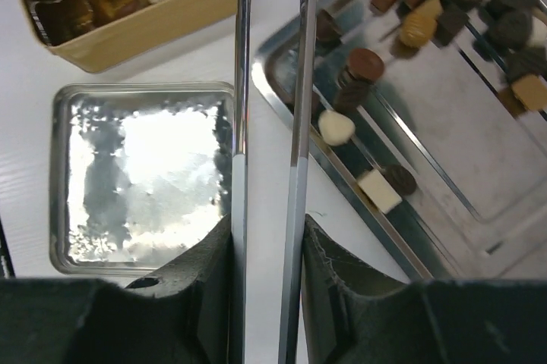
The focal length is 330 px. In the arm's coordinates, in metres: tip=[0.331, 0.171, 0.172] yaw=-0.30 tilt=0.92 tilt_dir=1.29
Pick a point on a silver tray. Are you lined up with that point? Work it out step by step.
Silver tray: at (499, 167)
Going straight down, the gripper lands at: (274, 206)
Offset right in the picture ≈ 0.208 m
Offset up in the picture ≈ 0.037 m
Picture right, in the arm's axes = (cos(yaw), sin(yaw)) = (cos(-0.30), sin(-0.30)) = (0.955, -0.296)
Picture up, in the arm's axes = (-sin(yaw), cos(yaw)) = (0.296, 0.955)
Move = offset right × picture right + offset up × picture up = 0.208 × (0.955, -0.296) + 0.037 × (0.296, 0.955) = (0.210, -0.026) m
Target = tip + move = (0.331, 0.171) + (0.210, -0.026) = (0.541, 0.145) m
Distance to move = √(0.210² + (-0.026)²) = 0.212 m
Lined up (within 0.02 m)? 0.212 ≥ 0.02, so no
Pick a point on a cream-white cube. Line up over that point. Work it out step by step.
Cream-white cube: at (374, 185)
Going straight down, the gripper lands at: (274, 206)
Offset right in the picture ≈ 0.089 m
Offset up in the picture ≈ 0.019 m
Picture right, in the arm's axes = (cos(yaw), sin(yaw)) = (cos(-0.30), sin(-0.30)) = (0.955, -0.296)
Picture up, in the arm's axes = (-sin(yaw), cos(yaw)) = (0.296, 0.955)
Move = offset right × picture right + offset up × picture up = 0.089 × (0.955, -0.296) + 0.019 × (0.296, 0.955) = (0.091, -0.008) m
Target = tip + move = (0.331, 0.171) + (0.091, -0.008) = (0.422, 0.163) m
Distance to move = √(0.091² + (-0.008)²) = 0.091 m
Already lined up (within 0.02 m)? 0.091 ≥ 0.02, so no
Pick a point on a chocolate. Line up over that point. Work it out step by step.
Chocolate: at (453, 19)
Going straight down, the gripper lands at: (274, 206)
Offset right in the picture ≈ 0.159 m
Offset up in the picture ≈ 0.169 m
Picture right, in the arm's axes = (cos(yaw), sin(yaw)) = (cos(-0.30), sin(-0.30)) = (0.955, -0.296)
Picture up, in the arm's axes = (-sin(yaw), cos(yaw)) = (0.296, 0.955)
Move = offset right × picture right + offset up × picture up = 0.159 × (0.955, -0.296) + 0.169 × (0.296, 0.955) = (0.202, 0.114) m
Target = tip + move = (0.331, 0.171) + (0.202, 0.114) = (0.533, 0.285) m
Distance to move = √(0.202² + 0.114²) = 0.232 m
Already lined up (within 0.02 m)? 0.232 ≥ 0.02, so no
